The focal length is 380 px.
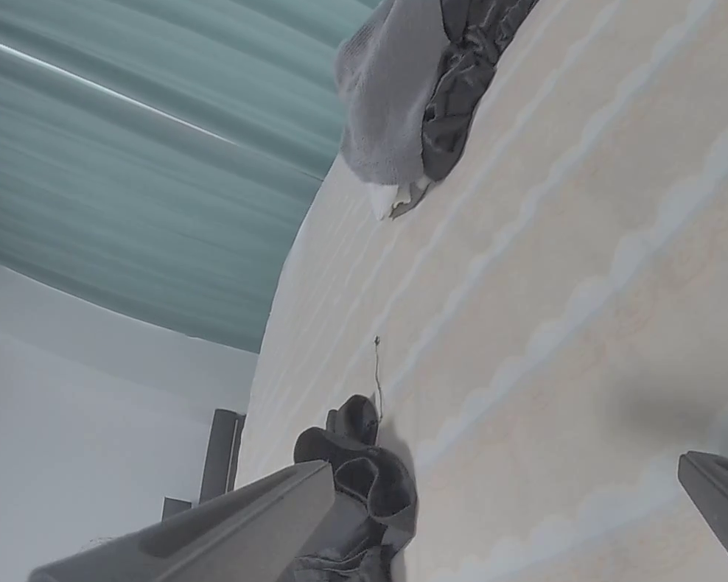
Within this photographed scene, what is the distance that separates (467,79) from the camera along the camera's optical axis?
0.995 feet

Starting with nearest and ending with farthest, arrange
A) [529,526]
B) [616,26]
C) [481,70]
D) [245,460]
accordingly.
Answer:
1. [529,526]
2. [616,26]
3. [481,70]
4. [245,460]

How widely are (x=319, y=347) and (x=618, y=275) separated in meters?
0.498

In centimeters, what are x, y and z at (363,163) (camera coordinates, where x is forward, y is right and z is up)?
(33.8, -0.4, 11.3)

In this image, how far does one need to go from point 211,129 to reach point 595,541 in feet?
6.375

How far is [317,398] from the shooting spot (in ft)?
1.675

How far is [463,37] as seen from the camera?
315 mm

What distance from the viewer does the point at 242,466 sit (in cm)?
112.7

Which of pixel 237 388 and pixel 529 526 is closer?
pixel 529 526

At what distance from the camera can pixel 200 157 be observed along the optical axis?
5.905 feet

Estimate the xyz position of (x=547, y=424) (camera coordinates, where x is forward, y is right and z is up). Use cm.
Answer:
(14.0, 7.2, -5.7)

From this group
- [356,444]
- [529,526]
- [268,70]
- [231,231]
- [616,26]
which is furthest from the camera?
[231,231]

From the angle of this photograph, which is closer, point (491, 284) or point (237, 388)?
point (491, 284)

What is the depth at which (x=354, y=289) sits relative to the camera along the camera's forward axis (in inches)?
19.21

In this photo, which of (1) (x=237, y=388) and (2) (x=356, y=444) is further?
(1) (x=237, y=388)

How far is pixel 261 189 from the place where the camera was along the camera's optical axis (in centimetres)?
191.6

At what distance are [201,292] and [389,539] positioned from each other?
2513 mm

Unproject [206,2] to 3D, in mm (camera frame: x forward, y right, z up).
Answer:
(1278, -686, 1065)

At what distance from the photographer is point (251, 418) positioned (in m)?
1.196

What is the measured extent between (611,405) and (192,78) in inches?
73.75

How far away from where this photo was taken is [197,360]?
275.6cm

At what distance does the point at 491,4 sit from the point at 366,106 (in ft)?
0.502

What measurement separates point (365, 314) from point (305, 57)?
1.406 metres
